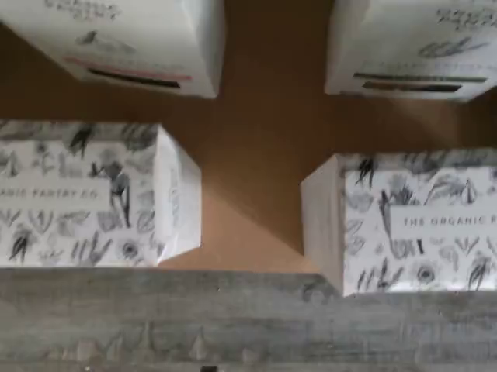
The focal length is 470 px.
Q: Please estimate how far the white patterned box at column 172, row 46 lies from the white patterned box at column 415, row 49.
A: 148 millimetres
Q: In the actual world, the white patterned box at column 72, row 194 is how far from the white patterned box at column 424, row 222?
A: 155 millimetres
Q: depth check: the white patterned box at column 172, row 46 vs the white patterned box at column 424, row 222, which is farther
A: The white patterned box at column 172, row 46
